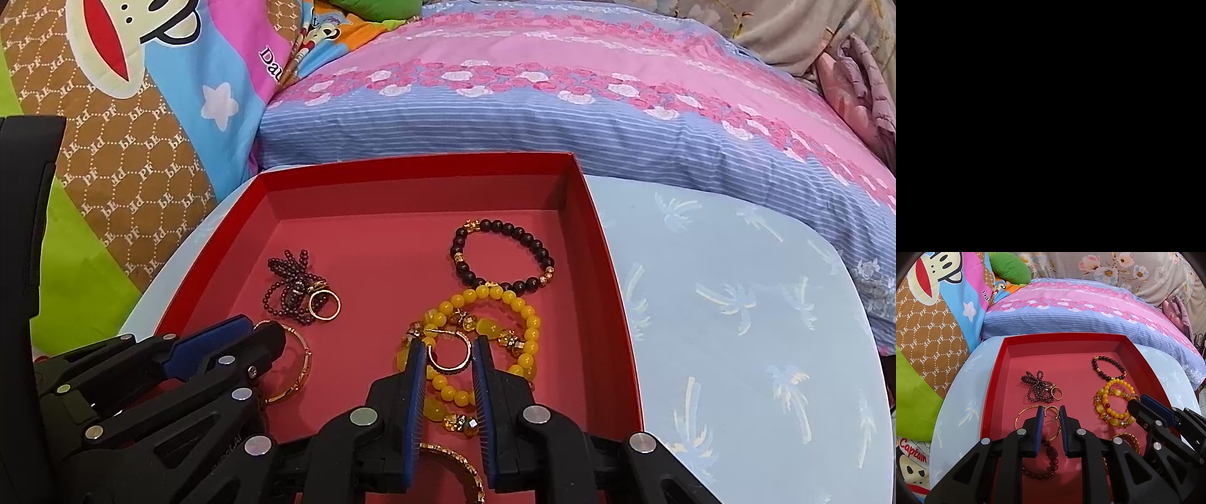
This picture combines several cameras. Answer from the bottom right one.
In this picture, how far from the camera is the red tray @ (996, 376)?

~15.1 cm.

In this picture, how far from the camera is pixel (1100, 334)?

~19.9 cm.

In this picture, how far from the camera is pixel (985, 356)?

~23.2 cm.

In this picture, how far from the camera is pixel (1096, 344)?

~21.6 cm.

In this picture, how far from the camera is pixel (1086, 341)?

~21.0 cm.

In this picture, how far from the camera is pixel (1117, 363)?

~20.6 cm.

